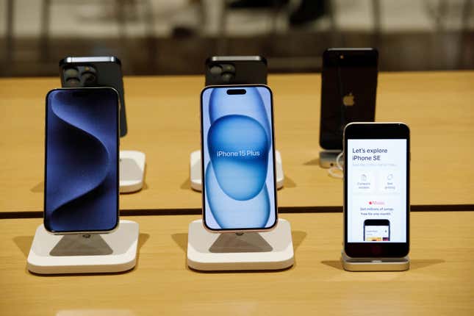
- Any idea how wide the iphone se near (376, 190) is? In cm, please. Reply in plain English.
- Side to side, the width of the iphone se near (376, 190) is about 6.8 cm.
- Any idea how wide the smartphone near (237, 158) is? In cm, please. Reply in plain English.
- Side to side, the width of the smartphone near (237, 158) is about 7.9 cm.
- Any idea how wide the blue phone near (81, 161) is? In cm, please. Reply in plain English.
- Side to side, the width of the blue phone near (81, 161) is about 7.7 cm.
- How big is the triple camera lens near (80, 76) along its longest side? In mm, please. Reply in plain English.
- The object referred to as the triple camera lens near (80, 76) is roughly 39 mm long.
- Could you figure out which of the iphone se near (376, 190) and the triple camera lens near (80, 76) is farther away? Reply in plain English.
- Comparing the triple camera lens near (80, 76) and the iphone se near (376, 190), the more distant object is the triple camera lens.
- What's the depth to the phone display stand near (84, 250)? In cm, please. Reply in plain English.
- Along the camera's viewing axis, the phone display stand near (84, 250) is 110.6 cm out.
